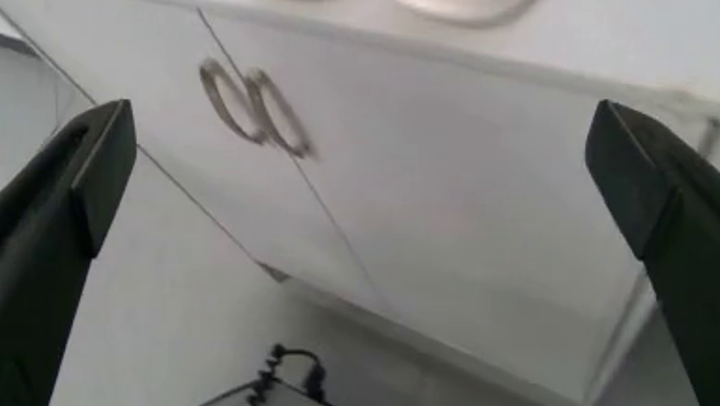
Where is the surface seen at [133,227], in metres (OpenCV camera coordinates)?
(-0.466, 0.049, 1.233)

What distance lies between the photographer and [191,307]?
1164 millimetres

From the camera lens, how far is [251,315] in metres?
1.138

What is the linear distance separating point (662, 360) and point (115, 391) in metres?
0.953

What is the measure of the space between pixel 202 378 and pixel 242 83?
0.791 m

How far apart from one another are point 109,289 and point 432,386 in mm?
655

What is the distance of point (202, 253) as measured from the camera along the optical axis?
1189 mm

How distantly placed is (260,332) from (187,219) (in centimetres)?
27.3

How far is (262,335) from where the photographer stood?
1124 millimetres

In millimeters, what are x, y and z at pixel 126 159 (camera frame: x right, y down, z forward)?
(-48, -9, 122)

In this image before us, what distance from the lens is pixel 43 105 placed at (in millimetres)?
1366

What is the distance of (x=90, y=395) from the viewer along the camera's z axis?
3.812 ft

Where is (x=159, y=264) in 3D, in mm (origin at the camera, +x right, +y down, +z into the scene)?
(-398, 121, 1200)

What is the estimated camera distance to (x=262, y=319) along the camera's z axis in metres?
1.132

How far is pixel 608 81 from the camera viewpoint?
0.962 feet

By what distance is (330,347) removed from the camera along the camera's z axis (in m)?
1.097
